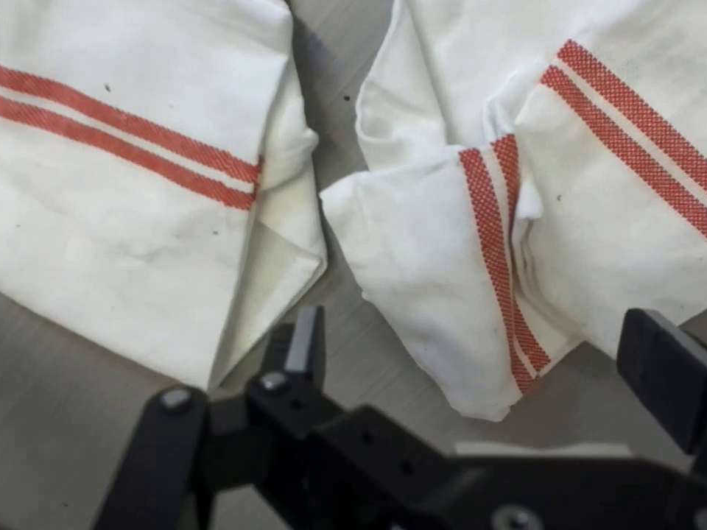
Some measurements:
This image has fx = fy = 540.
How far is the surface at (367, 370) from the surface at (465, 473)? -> 23.3 centimetres
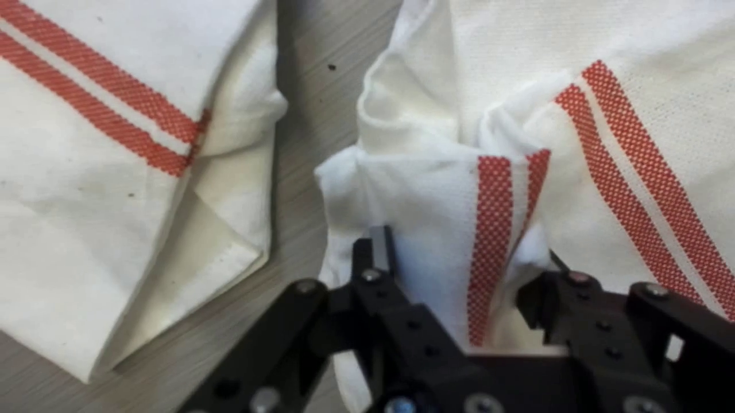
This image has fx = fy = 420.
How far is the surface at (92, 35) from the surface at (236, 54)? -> 5.2 centimetres
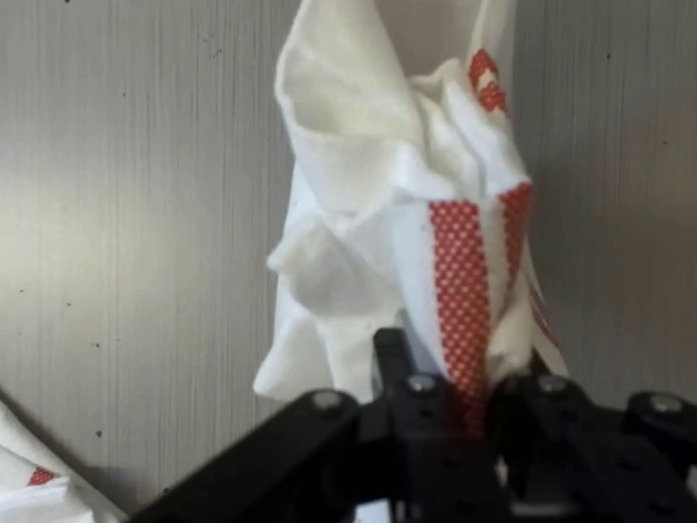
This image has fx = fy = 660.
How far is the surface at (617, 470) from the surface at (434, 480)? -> 2.8 centimetres
